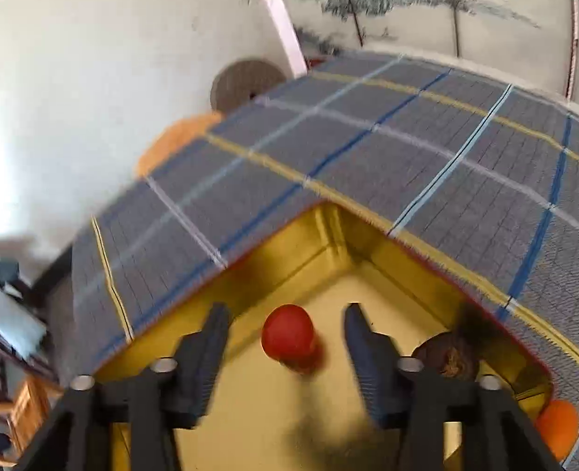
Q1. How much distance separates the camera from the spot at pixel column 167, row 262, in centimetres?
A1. 25.1 cm.

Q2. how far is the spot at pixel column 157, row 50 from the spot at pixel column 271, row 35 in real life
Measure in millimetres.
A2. 667 mm.

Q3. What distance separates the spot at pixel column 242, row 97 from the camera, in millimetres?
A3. 1415 mm.

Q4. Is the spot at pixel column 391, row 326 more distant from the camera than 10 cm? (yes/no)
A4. Yes.

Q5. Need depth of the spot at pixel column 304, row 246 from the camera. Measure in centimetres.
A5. 19.3 cm.

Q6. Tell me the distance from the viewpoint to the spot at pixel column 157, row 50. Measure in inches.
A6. 44.1 in.

